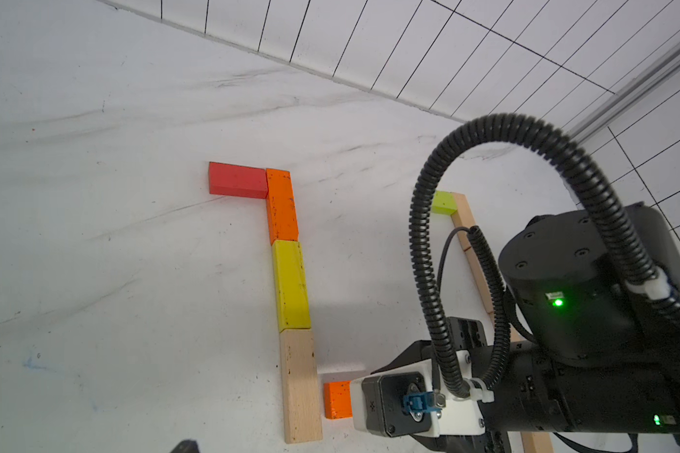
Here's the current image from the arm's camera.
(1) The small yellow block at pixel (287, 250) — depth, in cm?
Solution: 33.6 centimetres
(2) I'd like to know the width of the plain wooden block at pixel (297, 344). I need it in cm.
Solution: 3.2 centimetres
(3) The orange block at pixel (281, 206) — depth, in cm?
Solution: 35.5 centimetres
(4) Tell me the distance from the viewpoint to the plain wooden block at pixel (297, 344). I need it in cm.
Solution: 30.0 centimetres
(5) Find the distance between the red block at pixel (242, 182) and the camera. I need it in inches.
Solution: 13.8 inches
